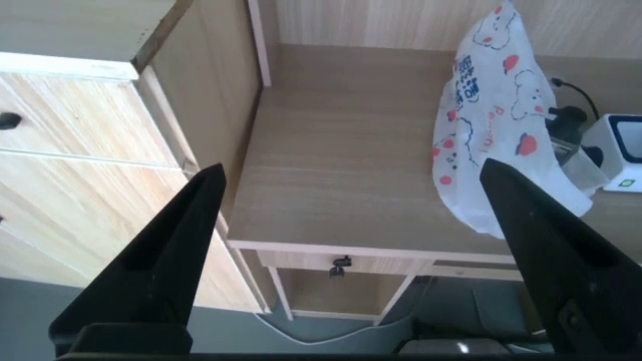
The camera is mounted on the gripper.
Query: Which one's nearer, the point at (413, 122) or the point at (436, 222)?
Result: the point at (436, 222)
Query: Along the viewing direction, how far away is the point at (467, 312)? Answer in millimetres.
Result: about 1107 millimetres
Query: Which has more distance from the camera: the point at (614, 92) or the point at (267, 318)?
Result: the point at (267, 318)
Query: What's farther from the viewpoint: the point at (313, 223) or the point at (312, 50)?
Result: the point at (312, 50)
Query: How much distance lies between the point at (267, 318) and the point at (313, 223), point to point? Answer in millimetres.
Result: about 726 millimetres
